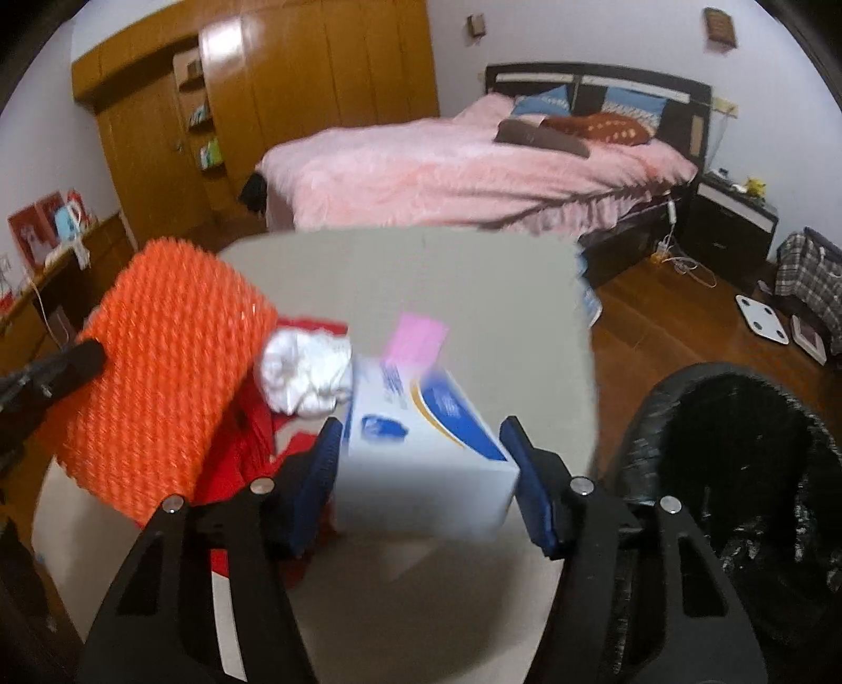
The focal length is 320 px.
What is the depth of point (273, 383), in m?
0.181
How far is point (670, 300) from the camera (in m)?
1.004
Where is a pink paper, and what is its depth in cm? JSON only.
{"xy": [416, 337], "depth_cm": 23.3}
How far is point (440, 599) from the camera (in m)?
0.121
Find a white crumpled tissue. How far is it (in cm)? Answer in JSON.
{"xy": [306, 374], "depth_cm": 19.9}
